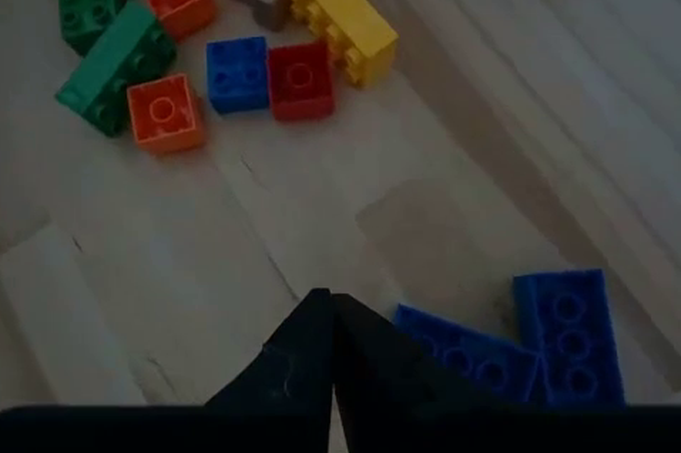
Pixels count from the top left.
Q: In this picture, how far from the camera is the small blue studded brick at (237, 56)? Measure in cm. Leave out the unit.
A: 23.9
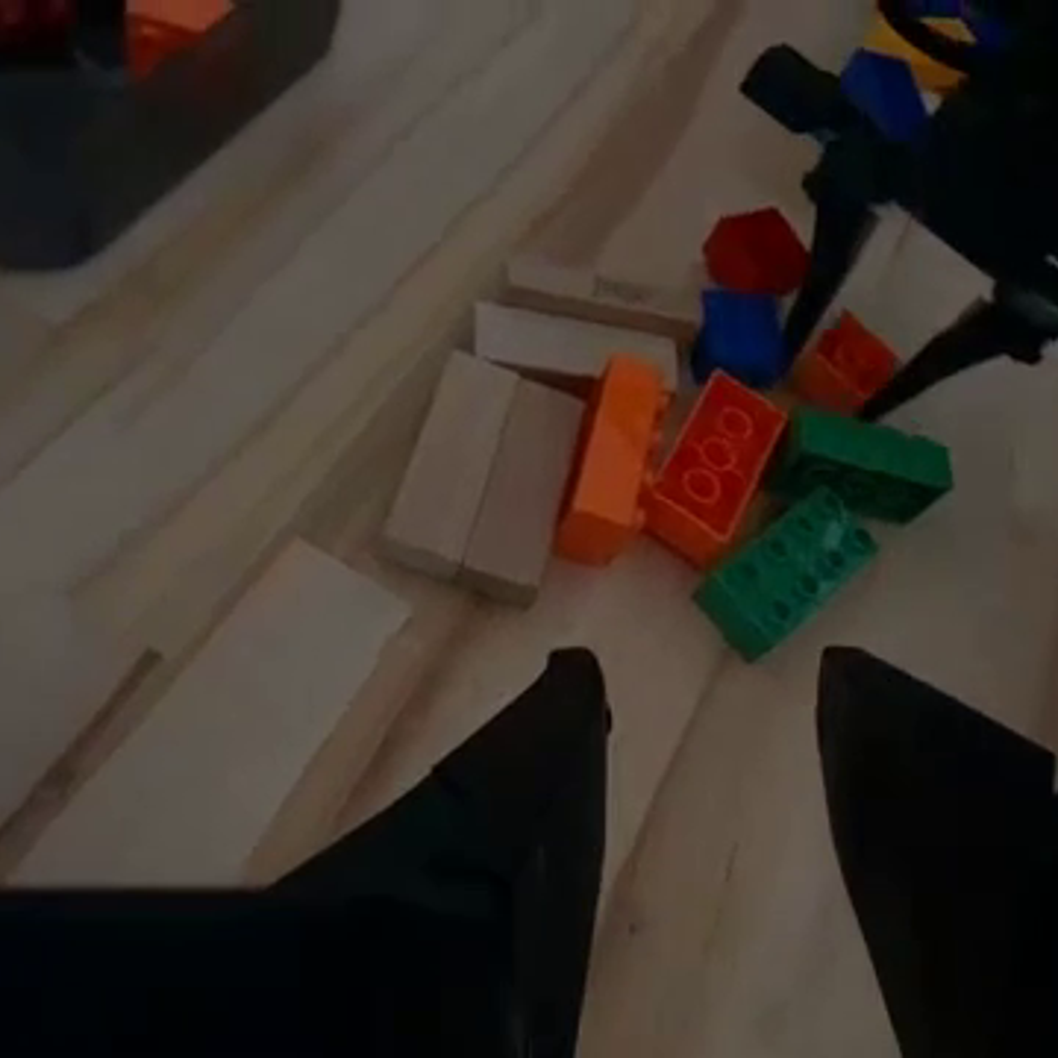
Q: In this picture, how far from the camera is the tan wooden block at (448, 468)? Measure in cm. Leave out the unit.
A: 30.4
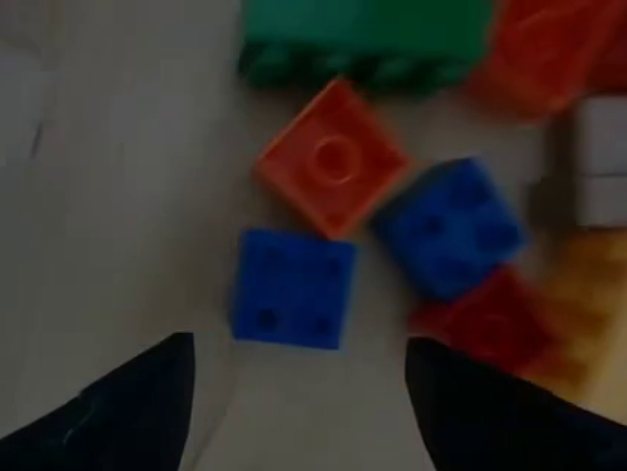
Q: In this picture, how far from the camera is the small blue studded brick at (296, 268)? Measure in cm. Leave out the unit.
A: 13.7
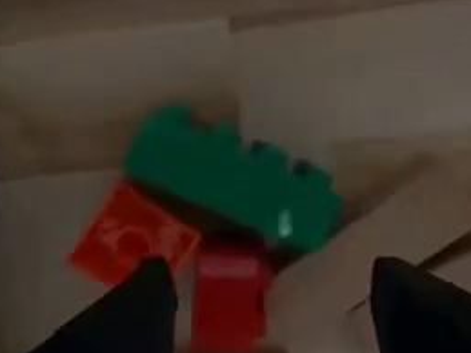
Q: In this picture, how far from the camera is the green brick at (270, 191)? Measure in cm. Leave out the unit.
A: 17.6
